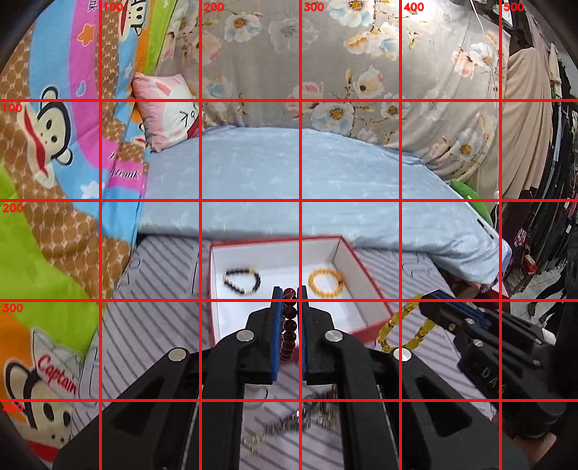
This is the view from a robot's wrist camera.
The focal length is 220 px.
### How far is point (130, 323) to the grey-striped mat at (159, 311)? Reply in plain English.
As the crow flies, point (130, 323) to the grey-striped mat at (159, 311) is 5.3 cm.

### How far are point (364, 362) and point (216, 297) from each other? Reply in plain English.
As the crow flies, point (364, 362) to point (216, 297) is 30.2 cm.

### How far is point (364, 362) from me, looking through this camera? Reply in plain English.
Looking through the camera, point (364, 362) is about 6.2 cm away.

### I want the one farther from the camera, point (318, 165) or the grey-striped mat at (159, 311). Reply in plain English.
As for point (318, 165) and the grey-striped mat at (159, 311), the farther away is point (318, 165).

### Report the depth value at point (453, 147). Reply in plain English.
Point (453, 147) has a depth from the camera of 92.3 cm.

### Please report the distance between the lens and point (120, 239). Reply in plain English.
In this image, the depth of point (120, 239) is roughly 35.1 cm.

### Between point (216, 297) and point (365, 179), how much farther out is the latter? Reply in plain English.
Relative to the camera, point (365, 179) is deeper than point (216, 297) by 40.2 cm.

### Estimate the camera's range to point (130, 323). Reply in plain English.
In this image, the depth of point (130, 323) is roughly 25.2 cm.

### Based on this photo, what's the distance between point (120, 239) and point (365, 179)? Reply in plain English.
Measured point to point, point (120, 239) and point (365, 179) are 73.6 cm apart.

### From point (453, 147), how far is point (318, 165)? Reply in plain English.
Point (453, 147) and point (318, 165) sit about 87.2 cm from each other.

